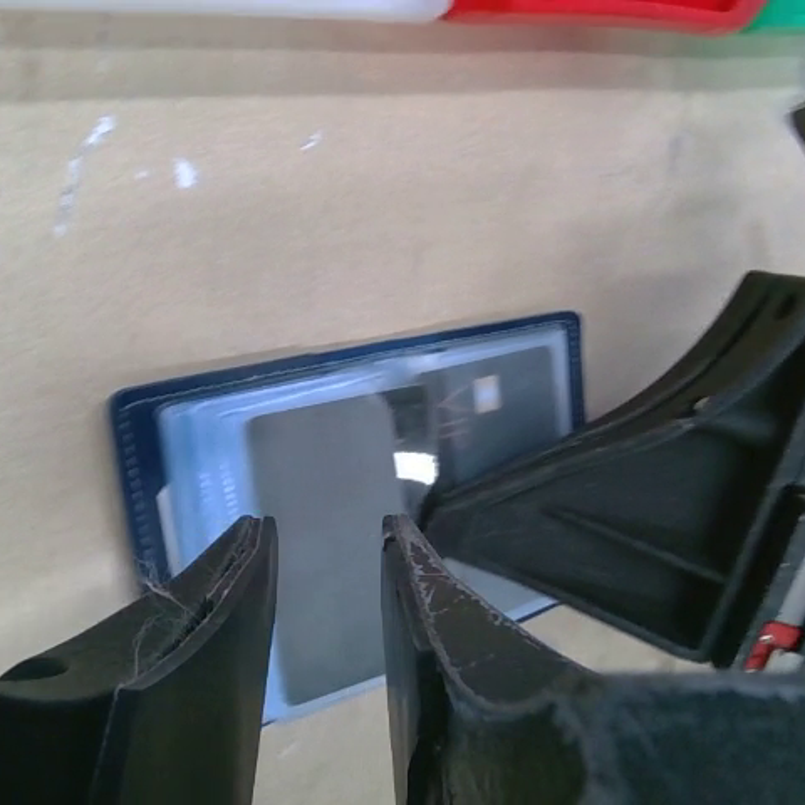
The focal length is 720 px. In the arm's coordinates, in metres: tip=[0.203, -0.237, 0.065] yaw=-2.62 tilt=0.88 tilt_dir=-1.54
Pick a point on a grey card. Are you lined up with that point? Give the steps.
Grey card: at (321, 445)
Spot straight below the gripper: (243, 489)
Offset right in the image ~ 0.022 m
Offset up in the image ~ 0.010 m
Image right, in the arm's axes = (cos(yaw), sin(yaw)) = (cos(-2.62), sin(-2.62)) = (-0.867, -0.498)
Image up, in the arm's axes = (-sin(yaw), cos(yaw)) = (0.498, -0.867)
Move = offset right * image right + offset up * image up = 0.022 * (-0.867, -0.498) + 0.010 * (0.498, -0.867) = (-0.014, -0.020) m
Goal = tip + move = (0.203, -0.237) + (-0.014, -0.020) = (0.189, -0.257) m
Distance to move = sqrt((-0.014)**2 + (-0.020)**2) = 0.024 m
Lined up (within 0.02 m)? 0.024 >= 0.02, so no
